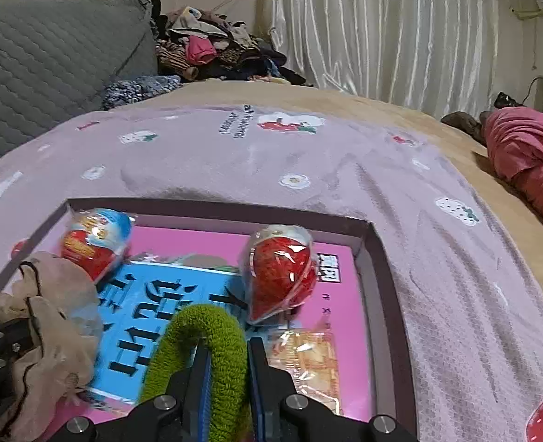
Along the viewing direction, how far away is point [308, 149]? 43.9cm
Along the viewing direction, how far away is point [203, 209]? 25.3cm
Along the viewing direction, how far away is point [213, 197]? 28.8cm
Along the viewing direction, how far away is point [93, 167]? 36.0cm
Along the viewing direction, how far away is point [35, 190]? 31.3cm
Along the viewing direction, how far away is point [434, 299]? 20.8cm
